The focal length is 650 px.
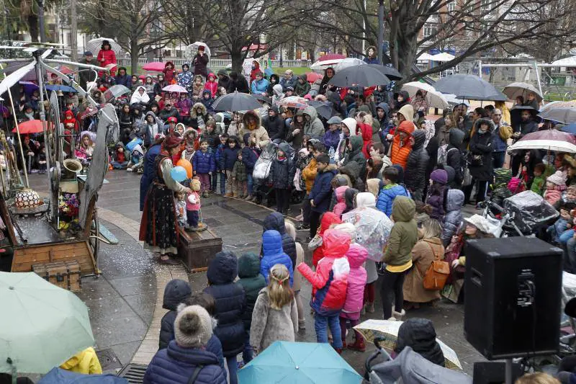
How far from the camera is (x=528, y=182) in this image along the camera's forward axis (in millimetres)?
11578

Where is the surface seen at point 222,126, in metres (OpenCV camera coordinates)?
(-1.51, -1.52, 15.16)

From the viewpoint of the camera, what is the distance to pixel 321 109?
14.7 meters

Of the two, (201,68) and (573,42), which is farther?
(201,68)

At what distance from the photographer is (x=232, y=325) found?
5.93m

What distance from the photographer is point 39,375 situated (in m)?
6.21

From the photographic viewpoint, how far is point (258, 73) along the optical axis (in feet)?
65.1

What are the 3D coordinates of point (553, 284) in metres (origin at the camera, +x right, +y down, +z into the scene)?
(1.65, 0.57, 4.05)

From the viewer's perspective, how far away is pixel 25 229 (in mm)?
9578

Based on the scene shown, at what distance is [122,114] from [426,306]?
1192 cm

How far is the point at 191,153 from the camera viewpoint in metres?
13.7

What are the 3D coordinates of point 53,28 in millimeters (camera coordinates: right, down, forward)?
(-21429, -14945, 59656)

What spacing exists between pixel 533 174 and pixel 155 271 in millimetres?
6833

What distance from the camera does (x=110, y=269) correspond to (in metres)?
9.49

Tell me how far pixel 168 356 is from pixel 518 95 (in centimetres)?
1336

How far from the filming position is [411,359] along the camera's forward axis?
4.38 meters

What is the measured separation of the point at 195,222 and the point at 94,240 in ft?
4.96

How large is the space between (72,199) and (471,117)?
8192mm

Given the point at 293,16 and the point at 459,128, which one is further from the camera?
the point at 293,16

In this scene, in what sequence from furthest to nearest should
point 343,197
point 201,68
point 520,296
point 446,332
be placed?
point 201,68, point 343,197, point 446,332, point 520,296

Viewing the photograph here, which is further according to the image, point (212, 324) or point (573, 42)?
point (573, 42)

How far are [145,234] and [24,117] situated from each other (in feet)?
30.5

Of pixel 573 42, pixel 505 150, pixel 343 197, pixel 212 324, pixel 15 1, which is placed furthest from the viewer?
pixel 15 1
